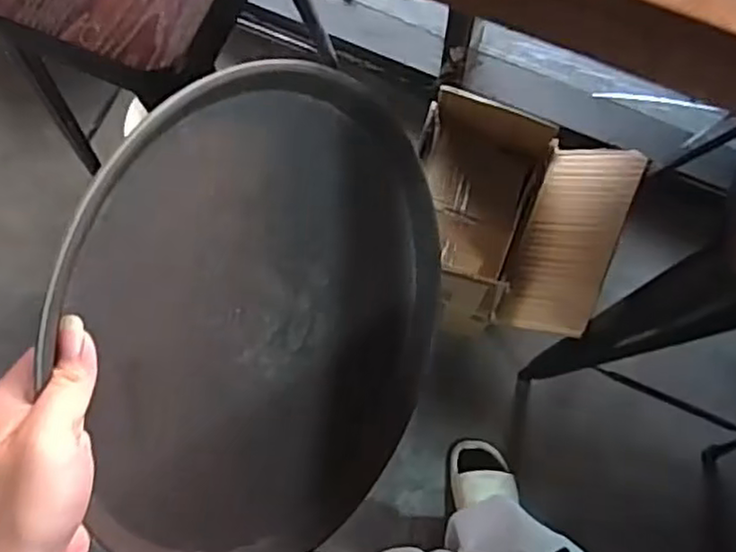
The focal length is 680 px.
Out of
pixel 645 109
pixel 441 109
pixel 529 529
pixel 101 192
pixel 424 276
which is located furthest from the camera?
pixel 645 109

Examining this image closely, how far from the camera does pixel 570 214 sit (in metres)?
1.201

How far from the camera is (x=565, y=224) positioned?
120.3 cm

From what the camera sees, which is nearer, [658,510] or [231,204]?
[231,204]

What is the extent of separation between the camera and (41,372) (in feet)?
1.078

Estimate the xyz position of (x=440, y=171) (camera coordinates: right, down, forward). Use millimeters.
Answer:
(136, -195, 1283)

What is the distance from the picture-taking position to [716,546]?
1.254 metres

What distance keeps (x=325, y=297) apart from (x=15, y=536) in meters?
0.257

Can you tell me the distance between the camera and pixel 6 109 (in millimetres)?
1640

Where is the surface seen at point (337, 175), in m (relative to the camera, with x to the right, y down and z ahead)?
(-0.022, -0.072, 0.487)

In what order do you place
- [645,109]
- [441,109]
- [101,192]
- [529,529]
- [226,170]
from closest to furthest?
[101,192]
[226,170]
[529,529]
[441,109]
[645,109]

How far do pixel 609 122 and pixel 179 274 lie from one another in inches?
49.65

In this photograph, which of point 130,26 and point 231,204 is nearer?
point 231,204

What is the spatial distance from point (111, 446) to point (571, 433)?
3.818 feet

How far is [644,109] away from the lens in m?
1.417

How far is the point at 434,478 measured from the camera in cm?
139.5

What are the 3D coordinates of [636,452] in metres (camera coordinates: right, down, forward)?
(0.542, 0.356, 1.360)

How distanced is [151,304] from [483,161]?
959 millimetres

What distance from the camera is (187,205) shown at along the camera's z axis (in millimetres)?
399

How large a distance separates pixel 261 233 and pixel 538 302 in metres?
0.813

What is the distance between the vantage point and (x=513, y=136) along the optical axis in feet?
4.003

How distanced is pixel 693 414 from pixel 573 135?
24.96 inches

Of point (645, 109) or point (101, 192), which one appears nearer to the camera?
point (101, 192)
